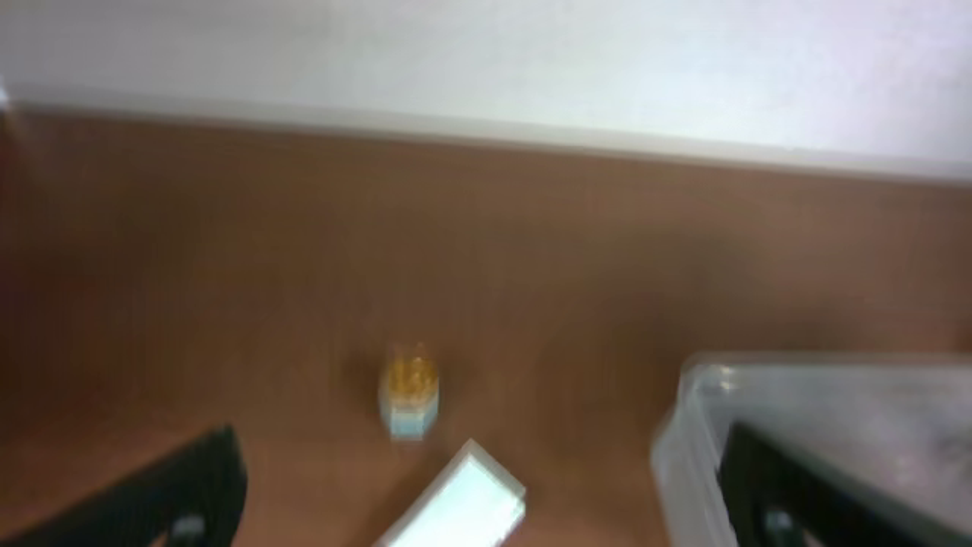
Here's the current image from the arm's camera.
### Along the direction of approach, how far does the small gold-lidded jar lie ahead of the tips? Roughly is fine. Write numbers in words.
Two hundred nine millimetres

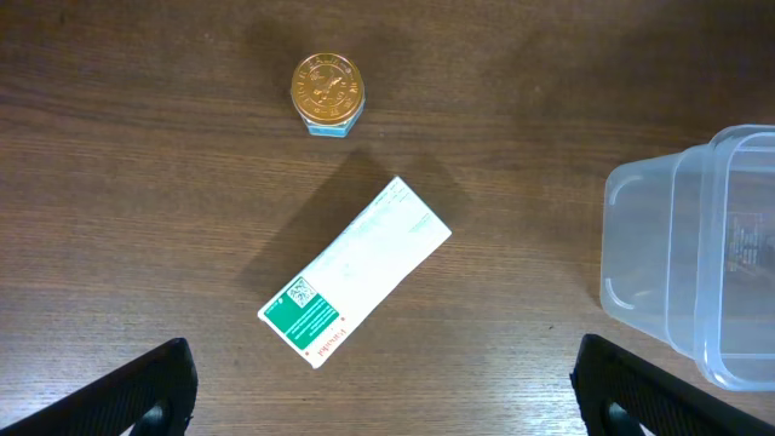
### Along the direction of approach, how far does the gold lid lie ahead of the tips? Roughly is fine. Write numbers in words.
One hundred fifty-six millimetres

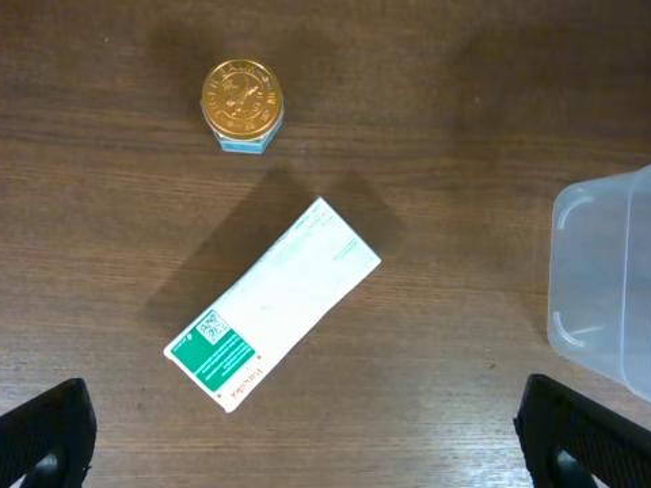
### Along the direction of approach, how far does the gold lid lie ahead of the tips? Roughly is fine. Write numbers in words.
One hundred fifty-seven millimetres

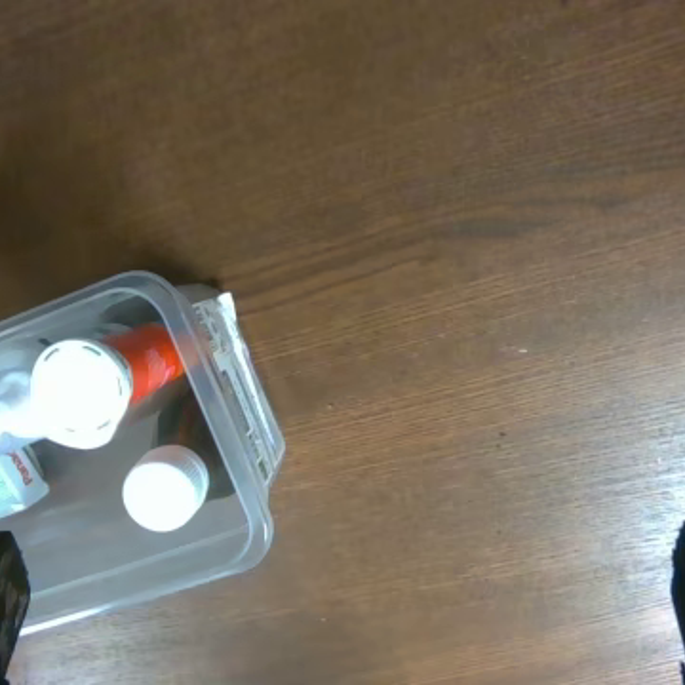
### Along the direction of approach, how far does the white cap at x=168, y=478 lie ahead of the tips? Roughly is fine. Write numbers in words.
One hundred twenty-three millimetres

